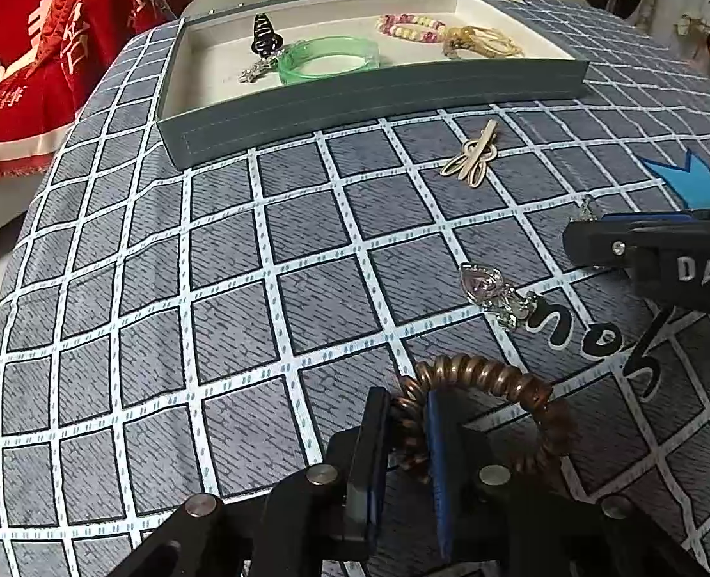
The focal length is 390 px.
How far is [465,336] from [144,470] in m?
0.134

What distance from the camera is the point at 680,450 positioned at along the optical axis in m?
0.108

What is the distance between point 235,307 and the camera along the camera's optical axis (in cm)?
15.7

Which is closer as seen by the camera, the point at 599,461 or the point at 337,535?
the point at 337,535

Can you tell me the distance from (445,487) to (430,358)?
0.072 meters

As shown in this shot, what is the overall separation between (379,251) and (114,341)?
0.416 feet

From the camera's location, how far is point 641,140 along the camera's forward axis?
22.1cm

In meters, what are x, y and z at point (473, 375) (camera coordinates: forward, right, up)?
(0.124, 0.039, -0.029)

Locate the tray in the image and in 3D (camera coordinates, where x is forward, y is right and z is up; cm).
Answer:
[368,106], at (21.6, 0.5, 10.7)

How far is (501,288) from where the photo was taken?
0.149 m

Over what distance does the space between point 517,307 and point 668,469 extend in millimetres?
93

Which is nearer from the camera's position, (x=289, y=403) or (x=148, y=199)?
(x=289, y=403)

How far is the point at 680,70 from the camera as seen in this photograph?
0.331 m

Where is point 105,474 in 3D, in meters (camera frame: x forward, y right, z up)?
(0.121, -0.102, -0.071)

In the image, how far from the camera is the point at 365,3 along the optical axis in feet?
1.084

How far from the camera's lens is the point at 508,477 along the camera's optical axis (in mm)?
70

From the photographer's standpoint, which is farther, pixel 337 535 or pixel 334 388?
pixel 334 388

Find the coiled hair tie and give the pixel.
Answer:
(489, 409)

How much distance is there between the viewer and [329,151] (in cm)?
20.9
